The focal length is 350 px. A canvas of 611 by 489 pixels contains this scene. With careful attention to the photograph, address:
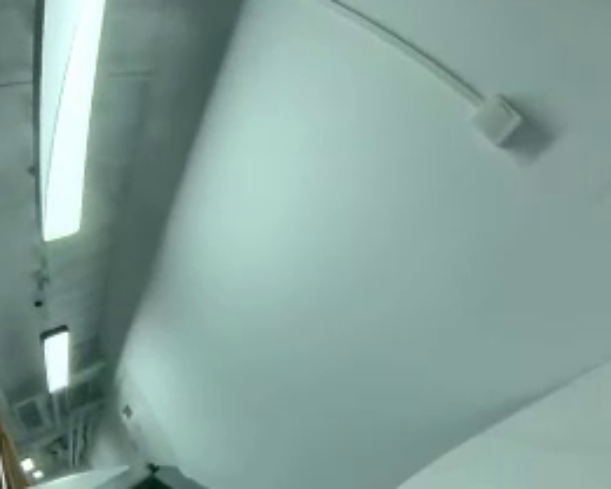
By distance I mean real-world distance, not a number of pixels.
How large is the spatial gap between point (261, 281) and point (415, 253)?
644 millimetres

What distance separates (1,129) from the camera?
1.042m

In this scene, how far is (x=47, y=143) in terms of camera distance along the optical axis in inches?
36.88

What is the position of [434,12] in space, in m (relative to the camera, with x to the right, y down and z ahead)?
(0.337, -0.544, 0.826)

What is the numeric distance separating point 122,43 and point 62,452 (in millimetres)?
6304

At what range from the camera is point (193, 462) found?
236.2cm

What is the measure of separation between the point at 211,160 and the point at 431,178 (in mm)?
850

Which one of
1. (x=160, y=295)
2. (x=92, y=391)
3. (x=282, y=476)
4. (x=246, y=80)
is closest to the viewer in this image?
(x=246, y=80)

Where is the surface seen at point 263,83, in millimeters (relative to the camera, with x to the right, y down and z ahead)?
(-115, -542, 1168)

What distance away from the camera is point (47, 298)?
6.594ft

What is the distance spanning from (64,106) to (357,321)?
1172mm

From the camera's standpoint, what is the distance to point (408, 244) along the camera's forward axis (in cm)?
103.8

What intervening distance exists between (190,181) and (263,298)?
616 mm

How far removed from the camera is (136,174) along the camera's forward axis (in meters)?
1.789

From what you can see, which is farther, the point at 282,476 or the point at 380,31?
the point at 282,476

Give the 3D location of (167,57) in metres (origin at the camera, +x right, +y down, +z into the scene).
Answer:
(-0.535, -0.834, 1.386)

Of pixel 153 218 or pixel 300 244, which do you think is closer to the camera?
pixel 300 244

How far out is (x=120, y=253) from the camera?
85.61 inches

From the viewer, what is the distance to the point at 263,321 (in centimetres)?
149.0

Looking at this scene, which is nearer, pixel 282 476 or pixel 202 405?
pixel 282 476

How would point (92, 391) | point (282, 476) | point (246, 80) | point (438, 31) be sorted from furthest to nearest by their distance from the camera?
point (92, 391) > point (282, 476) > point (246, 80) > point (438, 31)

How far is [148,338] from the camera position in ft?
7.393

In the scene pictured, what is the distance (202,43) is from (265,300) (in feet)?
3.432
